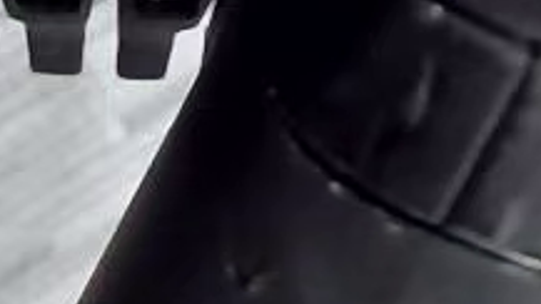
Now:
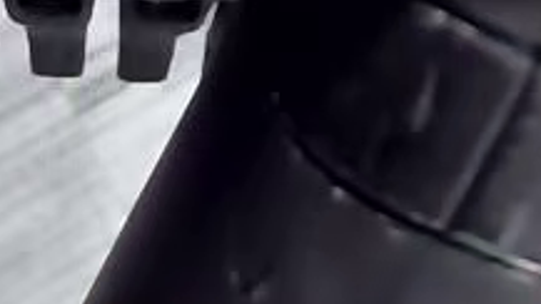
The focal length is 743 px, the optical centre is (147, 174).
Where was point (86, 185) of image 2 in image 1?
[77, 94]
